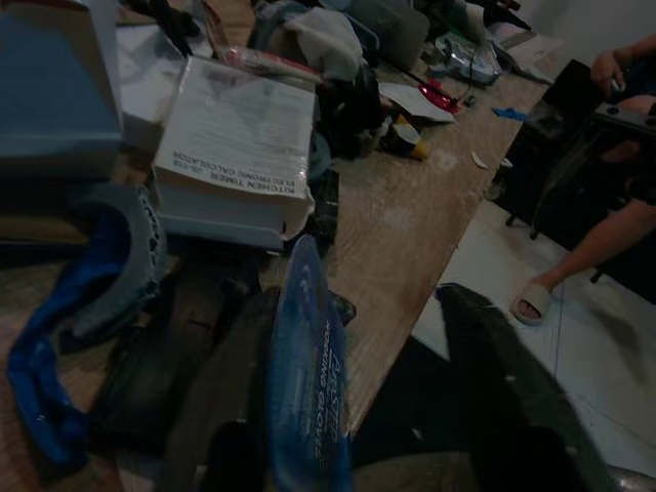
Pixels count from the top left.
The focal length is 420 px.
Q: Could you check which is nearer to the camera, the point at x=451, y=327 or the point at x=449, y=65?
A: The point at x=451, y=327
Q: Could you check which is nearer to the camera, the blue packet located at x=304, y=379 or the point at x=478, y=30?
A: The blue packet located at x=304, y=379
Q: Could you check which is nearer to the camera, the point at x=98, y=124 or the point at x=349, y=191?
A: The point at x=98, y=124
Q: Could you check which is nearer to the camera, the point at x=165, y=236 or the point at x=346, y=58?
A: The point at x=165, y=236
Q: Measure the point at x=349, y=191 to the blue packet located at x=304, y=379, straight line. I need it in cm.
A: ~19.0 centimetres
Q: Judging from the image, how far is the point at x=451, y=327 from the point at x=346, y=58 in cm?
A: ~21.8 centimetres
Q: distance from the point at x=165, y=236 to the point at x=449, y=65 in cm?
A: ~44.4 centimetres
